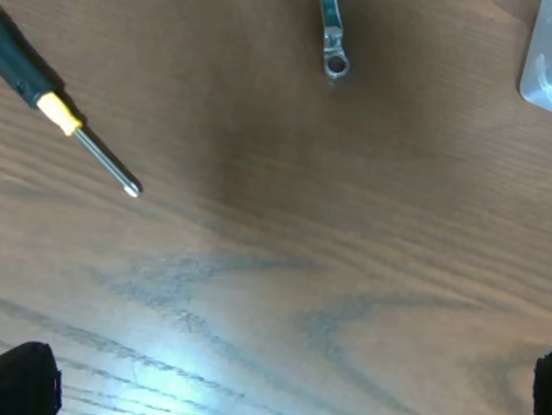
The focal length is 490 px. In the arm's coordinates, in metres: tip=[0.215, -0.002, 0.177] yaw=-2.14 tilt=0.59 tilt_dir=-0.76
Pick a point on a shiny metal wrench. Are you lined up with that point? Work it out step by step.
Shiny metal wrench: at (333, 55)
Spot straight below the gripper: (254, 298)
Offset right in the picture ≈ 0.045 m
Offset up in the picture ≈ 0.144 m
Picture right, in the arm's axes = (cos(yaw), sin(yaw)) = (cos(-2.14), sin(-2.14)) = (-0.539, -0.842)
Picture up, in the arm's axes = (-sin(yaw), cos(yaw)) = (0.842, -0.539)
Move = offset right × picture right + offset up × picture up = 0.045 × (-0.539, -0.842) + 0.144 × (0.842, -0.539) = (0.097, -0.116) m
Target = tip + move = (0.215, -0.002) + (0.097, -0.116) = (0.312, -0.118) m
Length of the move = √(0.097² + (-0.116)²) = 0.151 m
Lined up (within 0.02 m)? 0.151 ≥ 0.02, so no
